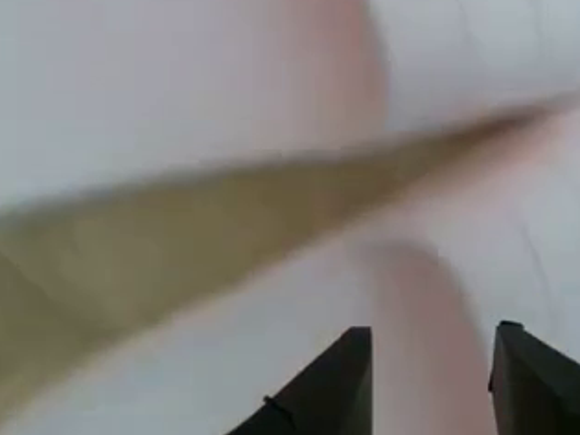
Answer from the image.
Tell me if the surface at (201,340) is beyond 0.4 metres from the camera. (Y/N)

N

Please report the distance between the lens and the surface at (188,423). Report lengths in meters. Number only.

0.174

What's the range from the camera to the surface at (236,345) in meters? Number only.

0.174

